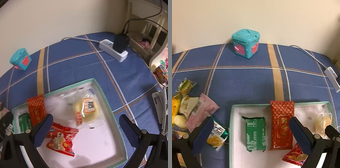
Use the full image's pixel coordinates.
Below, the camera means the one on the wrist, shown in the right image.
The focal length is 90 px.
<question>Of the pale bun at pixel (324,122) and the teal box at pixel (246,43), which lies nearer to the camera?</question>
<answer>the pale bun</answer>
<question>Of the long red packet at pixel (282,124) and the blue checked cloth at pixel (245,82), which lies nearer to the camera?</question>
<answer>the long red packet</answer>
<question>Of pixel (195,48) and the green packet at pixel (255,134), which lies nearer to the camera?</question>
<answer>the green packet at pixel (255,134)</answer>
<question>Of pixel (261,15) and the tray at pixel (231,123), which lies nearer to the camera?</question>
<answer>the tray at pixel (231,123)</answer>
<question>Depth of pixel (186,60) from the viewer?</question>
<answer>around 31 cm</answer>
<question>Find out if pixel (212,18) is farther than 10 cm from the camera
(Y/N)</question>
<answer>Y</answer>
